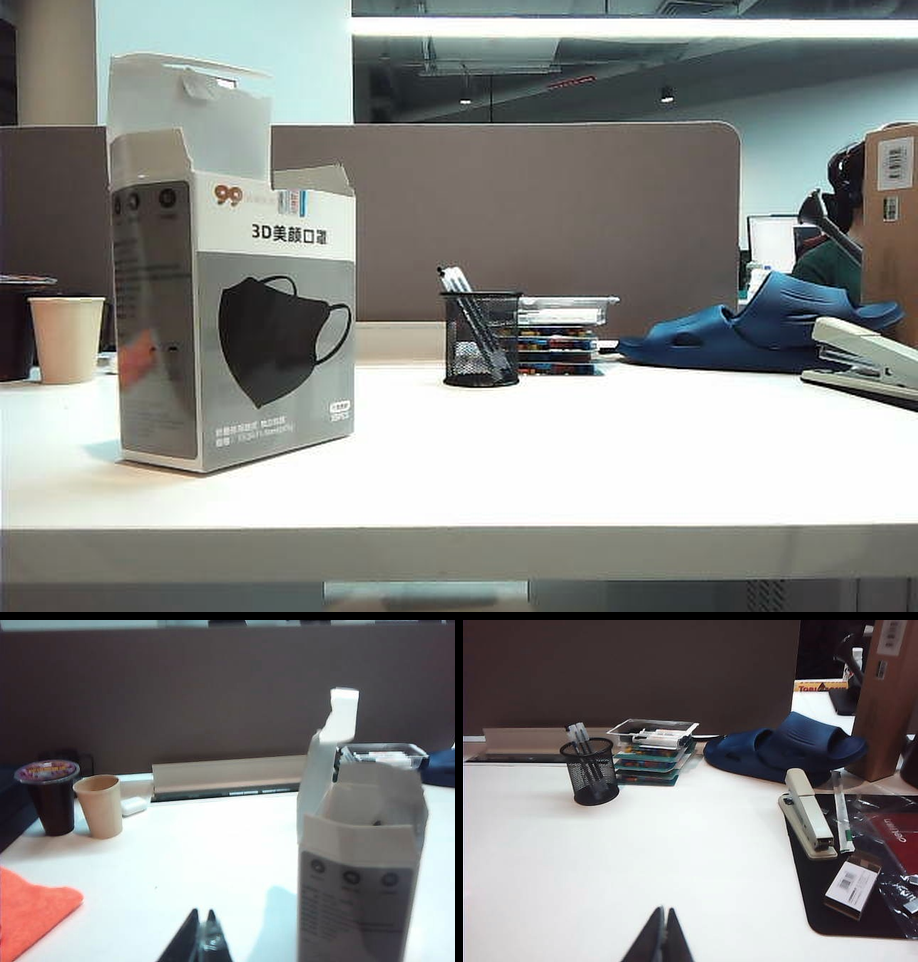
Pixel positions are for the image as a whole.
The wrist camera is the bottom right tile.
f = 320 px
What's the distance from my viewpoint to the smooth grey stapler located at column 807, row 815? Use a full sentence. The distance from the camera to the smooth grey stapler located at column 807, row 815 is 450 millimetres.
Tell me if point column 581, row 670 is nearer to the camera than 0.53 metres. no
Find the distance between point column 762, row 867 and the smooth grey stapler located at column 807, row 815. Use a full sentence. Measured point to point, point column 762, row 867 and the smooth grey stapler located at column 807, row 815 are 97 millimetres apart.
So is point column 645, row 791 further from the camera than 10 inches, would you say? yes
